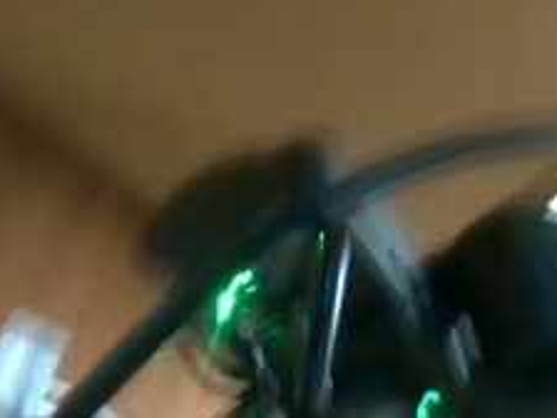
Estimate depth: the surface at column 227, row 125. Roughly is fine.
Roughly 0.87 m
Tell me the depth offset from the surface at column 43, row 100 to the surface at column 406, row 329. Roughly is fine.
Roughly -0.62 m
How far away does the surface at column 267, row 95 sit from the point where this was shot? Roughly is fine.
Roughly 0.84 m
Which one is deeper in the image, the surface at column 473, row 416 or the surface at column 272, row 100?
The surface at column 272, row 100
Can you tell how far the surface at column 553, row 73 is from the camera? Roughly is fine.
Roughly 0.80 m
